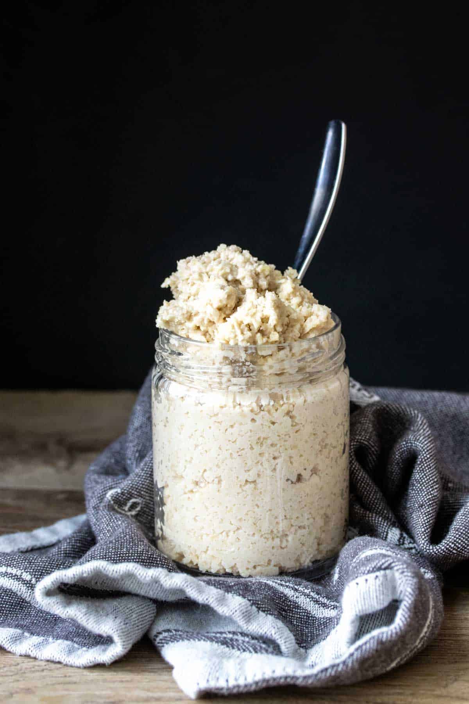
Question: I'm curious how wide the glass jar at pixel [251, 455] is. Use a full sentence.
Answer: A grasp on the glass jar at pixel [251, 455] requires a jaw opening of about 8.2 cm.

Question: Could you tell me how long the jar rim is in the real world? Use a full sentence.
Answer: The object referred to as the jar rim is roughly 7.5 cm long.

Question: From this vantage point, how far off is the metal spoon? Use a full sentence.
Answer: Measured from the camera, the metal spoon is 60.8 cm away.

